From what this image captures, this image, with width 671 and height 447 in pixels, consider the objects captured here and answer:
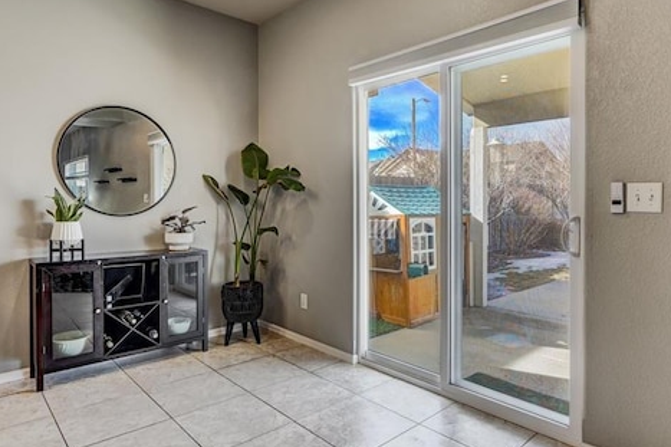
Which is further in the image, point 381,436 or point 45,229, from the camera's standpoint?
point 45,229

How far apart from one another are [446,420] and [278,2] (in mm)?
3225

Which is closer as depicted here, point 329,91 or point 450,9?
point 450,9

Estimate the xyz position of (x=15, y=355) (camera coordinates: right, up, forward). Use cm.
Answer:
(-204, -84, 288)

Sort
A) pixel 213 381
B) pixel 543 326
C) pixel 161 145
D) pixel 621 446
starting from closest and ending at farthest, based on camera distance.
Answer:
pixel 621 446 < pixel 543 326 < pixel 213 381 < pixel 161 145

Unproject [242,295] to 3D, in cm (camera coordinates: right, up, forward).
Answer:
(-72, -56, 344)

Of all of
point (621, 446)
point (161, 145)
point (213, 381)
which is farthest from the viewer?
point (161, 145)

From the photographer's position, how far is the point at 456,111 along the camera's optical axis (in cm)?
246

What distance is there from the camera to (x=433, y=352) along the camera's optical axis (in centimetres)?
269

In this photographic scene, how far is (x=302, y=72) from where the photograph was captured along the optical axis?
3439mm

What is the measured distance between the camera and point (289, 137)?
3594mm

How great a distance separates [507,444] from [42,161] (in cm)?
324

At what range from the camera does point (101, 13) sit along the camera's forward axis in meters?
3.13

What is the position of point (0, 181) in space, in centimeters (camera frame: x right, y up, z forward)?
(-209, 27, 280)

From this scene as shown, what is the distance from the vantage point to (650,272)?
1724 mm

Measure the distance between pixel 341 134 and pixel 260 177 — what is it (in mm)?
777

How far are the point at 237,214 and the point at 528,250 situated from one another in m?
2.51

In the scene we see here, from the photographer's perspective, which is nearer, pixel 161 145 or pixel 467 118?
pixel 467 118

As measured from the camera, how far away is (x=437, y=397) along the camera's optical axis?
2527 millimetres

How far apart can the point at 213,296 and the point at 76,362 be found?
1.14 meters

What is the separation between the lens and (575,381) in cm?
196

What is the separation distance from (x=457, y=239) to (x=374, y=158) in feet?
2.91

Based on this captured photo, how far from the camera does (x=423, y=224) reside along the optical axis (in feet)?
8.98
